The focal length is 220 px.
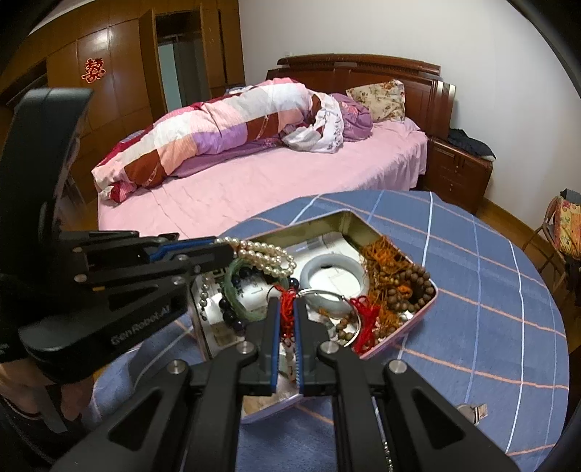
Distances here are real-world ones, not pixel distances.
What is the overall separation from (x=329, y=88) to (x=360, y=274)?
2.112m

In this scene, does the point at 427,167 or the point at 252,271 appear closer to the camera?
the point at 252,271

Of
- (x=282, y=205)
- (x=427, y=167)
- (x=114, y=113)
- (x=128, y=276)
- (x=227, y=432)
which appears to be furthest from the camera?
(x=114, y=113)

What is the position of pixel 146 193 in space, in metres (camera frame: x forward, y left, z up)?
(0.761, 0.554, 0.222)

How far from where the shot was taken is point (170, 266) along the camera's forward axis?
0.106 metres

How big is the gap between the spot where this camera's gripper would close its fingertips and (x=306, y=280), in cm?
9.4

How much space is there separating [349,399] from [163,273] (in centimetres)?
9.9

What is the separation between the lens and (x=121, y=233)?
0.129 m

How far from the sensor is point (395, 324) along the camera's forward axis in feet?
0.573

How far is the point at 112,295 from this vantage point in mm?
71

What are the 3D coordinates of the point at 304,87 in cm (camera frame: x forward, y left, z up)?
(90.4, -10.5, 80.9)

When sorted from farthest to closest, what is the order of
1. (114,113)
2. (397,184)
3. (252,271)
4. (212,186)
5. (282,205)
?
(114,113) > (397,184) > (212,186) > (282,205) > (252,271)

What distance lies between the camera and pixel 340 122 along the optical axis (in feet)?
3.153

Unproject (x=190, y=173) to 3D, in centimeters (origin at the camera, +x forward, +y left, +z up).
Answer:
(82.1, 38.2, 30.7)

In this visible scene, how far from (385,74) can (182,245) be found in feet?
6.619

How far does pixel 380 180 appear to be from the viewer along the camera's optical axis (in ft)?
2.744

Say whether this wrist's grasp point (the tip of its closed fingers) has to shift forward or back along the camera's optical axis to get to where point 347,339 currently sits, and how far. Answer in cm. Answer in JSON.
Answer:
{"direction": "forward", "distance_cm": 4.9}

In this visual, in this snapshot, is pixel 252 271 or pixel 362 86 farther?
pixel 362 86

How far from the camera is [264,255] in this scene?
0.174 metres

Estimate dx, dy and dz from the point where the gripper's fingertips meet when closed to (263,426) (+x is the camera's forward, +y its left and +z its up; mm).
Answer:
(3, 17, -102)

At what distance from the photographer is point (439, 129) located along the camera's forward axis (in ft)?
3.868

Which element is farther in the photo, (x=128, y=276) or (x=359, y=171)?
(x=359, y=171)

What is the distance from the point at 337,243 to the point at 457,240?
0.193 metres

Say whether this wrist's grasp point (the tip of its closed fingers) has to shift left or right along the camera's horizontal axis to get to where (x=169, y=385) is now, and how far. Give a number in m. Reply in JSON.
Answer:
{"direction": "left", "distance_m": 0.038}

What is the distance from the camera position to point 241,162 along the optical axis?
854 mm

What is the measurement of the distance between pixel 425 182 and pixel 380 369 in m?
1.776

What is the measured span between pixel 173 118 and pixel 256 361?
1027 millimetres
